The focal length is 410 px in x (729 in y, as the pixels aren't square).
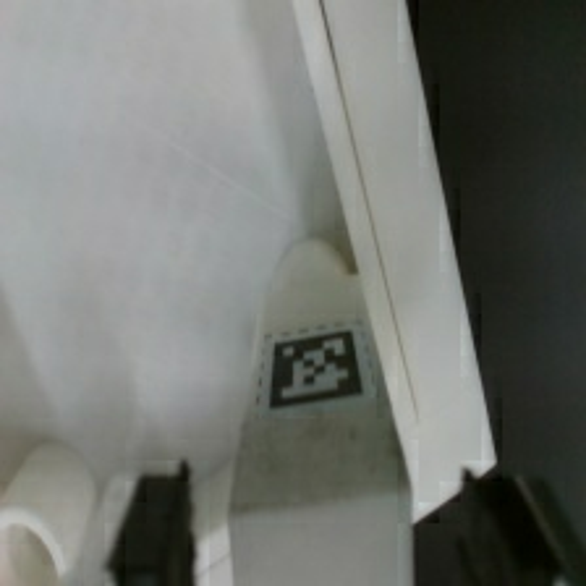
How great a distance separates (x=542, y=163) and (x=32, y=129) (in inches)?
7.28

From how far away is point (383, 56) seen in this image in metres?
0.12

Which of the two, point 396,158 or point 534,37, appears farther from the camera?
point 534,37

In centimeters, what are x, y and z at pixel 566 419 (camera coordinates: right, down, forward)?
(11.1, 3.1, 17.1)

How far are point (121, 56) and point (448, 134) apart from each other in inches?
4.59

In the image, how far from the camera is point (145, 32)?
14.3cm

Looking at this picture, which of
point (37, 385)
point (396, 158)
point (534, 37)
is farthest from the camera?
point (37, 385)

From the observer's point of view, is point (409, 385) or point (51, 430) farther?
point (51, 430)

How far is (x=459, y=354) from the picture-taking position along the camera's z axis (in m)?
0.14

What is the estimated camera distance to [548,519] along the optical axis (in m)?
0.07

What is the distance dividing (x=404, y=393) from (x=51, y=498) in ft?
0.44

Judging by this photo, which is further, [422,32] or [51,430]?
[51,430]

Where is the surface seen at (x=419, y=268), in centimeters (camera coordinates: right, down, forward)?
(3.9, -0.4, 13.0)

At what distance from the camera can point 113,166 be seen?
151 mm

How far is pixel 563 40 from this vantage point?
5.68 inches

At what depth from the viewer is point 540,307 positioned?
162 mm

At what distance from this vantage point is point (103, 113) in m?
0.15

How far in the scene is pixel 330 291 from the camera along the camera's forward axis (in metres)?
0.13

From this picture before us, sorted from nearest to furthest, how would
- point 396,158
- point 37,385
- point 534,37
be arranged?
point 396,158 → point 534,37 → point 37,385

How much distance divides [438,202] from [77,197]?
0.417 feet

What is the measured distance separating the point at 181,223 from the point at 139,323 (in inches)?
1.14

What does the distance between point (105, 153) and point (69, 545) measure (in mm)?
84

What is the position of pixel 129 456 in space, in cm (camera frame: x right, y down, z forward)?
(-7.0, 3.9, 17.2)
